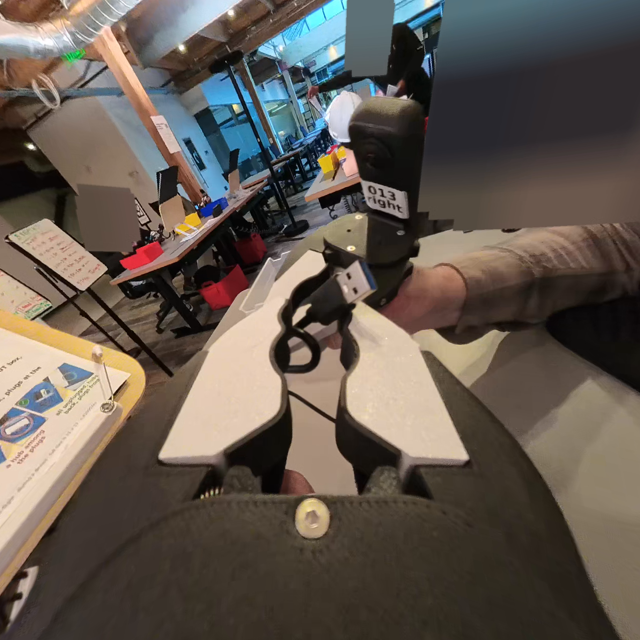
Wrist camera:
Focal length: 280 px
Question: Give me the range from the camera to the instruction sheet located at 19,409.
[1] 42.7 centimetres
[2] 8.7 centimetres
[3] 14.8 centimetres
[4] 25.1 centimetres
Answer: 4

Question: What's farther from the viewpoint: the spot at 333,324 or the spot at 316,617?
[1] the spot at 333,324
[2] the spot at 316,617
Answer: 1

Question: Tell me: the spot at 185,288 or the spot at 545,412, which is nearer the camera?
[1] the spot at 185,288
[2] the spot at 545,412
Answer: 2

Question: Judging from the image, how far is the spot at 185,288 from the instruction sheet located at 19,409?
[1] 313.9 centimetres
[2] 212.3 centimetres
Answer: 1

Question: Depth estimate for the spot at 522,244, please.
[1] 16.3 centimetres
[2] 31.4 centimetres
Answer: 2

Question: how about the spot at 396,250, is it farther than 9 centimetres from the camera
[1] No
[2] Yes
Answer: 2

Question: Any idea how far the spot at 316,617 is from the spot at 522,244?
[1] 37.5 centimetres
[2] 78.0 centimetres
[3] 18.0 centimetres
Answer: 1

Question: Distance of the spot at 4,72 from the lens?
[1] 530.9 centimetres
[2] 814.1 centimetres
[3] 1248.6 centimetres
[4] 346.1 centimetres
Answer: 4

